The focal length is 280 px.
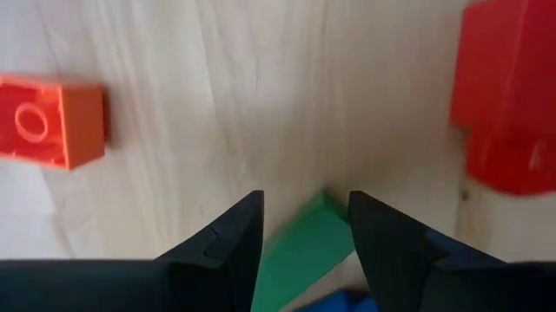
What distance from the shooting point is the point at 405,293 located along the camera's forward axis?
0.068 metres

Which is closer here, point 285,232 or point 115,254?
point 285,232

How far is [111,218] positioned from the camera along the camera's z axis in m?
0.140

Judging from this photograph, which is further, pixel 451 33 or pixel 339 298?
pixel 339 298

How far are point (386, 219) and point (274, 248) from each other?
59 millimetres

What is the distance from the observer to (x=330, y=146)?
0.376 feet

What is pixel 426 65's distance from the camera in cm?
10.1

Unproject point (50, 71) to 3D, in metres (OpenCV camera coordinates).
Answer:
(-0.100, -0.038, 0.121)

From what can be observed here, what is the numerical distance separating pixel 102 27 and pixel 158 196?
0.075 meters

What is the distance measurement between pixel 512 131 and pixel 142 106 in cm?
13.2

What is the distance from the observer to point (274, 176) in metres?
0.122

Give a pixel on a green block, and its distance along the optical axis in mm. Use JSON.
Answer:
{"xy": [303, 251], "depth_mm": 121}

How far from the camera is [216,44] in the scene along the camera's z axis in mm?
109

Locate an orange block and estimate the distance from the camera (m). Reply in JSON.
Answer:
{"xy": [52, 121], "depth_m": 0.103}

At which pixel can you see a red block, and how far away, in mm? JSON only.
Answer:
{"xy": [509, 103], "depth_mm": 75}

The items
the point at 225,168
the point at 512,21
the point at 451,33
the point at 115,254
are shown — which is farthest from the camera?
the point at 115,254

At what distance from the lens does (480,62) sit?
84mm

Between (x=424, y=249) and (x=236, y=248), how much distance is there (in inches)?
1.68

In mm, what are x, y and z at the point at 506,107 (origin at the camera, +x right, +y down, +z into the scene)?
(61, -14, 75)

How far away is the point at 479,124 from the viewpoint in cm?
8.6
